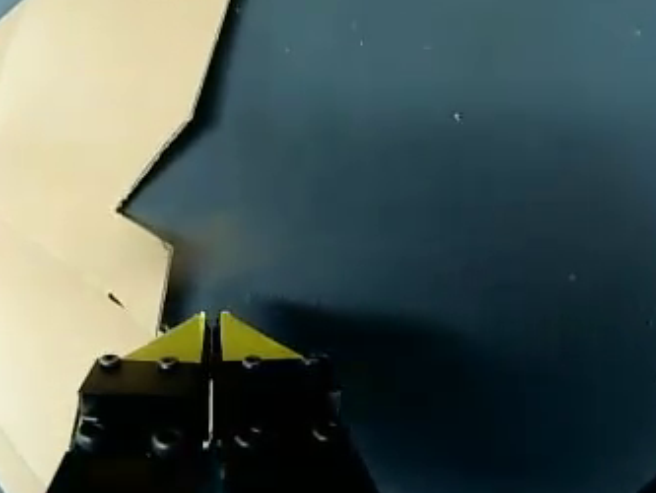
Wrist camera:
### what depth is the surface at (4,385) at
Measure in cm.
roughly 19.7 centimeters

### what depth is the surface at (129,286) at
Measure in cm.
roughly 15.3 centimeters

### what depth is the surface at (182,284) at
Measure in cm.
roughly 14.6 centimeters

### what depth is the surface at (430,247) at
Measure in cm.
roughly 11.5 centimeters

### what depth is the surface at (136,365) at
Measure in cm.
roughly 8.0 centimeters

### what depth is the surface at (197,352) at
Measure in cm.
roughly 8.9 centimeters

